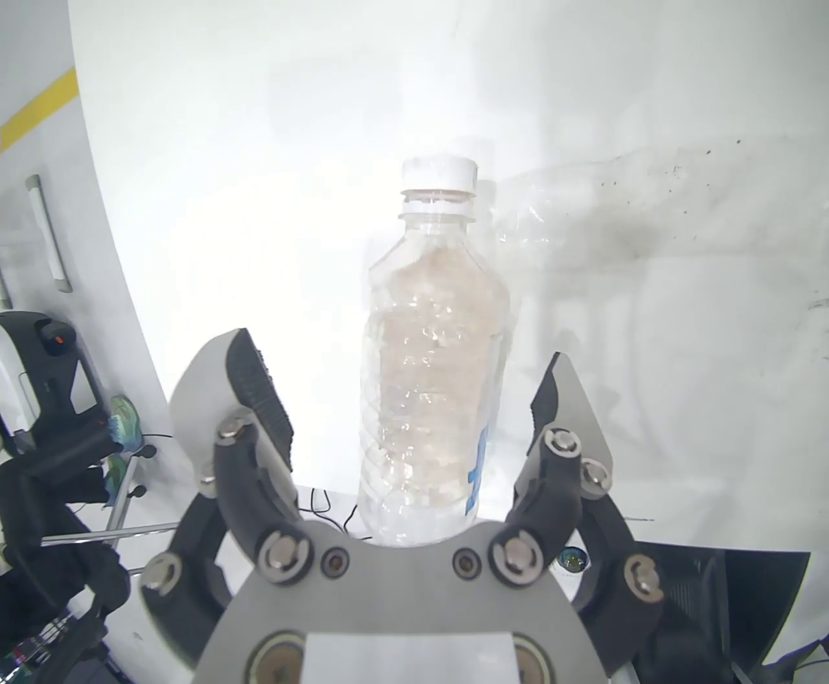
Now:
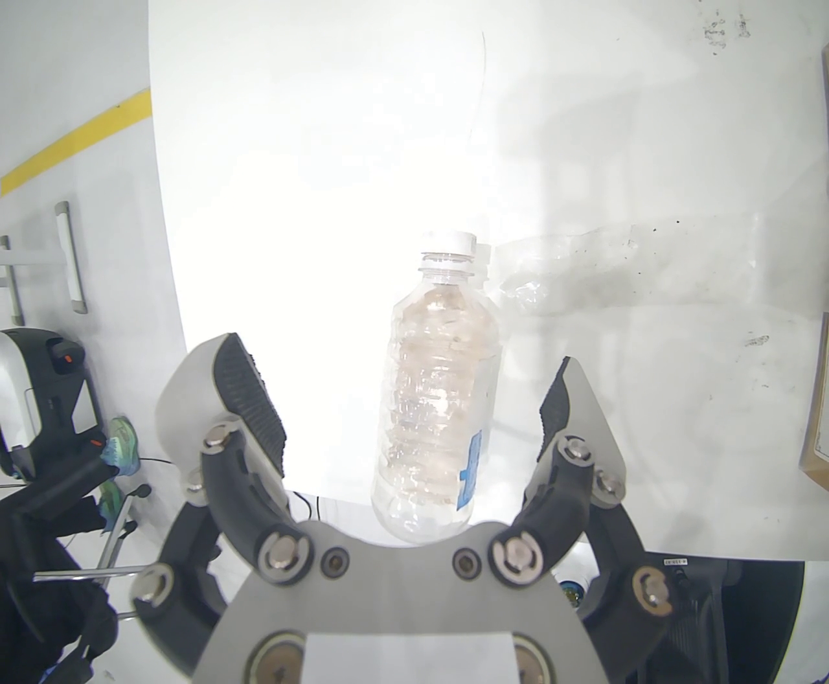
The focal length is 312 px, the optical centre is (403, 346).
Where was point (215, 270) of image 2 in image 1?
[165, 235]
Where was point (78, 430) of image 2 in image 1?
[78, 410]
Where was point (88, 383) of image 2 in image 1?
[82, 363]
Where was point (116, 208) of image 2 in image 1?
[88, 178]
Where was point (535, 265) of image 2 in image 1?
[551, 209]
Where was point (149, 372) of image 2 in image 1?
[142, 349]
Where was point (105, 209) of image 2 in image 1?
[77, 179]
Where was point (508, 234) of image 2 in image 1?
[515, 169]
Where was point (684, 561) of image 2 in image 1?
hidden
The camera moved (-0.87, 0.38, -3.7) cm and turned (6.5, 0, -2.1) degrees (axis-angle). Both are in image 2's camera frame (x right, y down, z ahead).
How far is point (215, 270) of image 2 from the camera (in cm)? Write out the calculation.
Same point in image 1: (165, 235)
Lens distortion: too large to triangulate
Estimated depth ≈ 26.2 cm
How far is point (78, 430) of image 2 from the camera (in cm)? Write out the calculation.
Same point in image 1: (78, 410)
Lens distortion: too large to triangulate
Estimated depth ≈ 133.3 cm
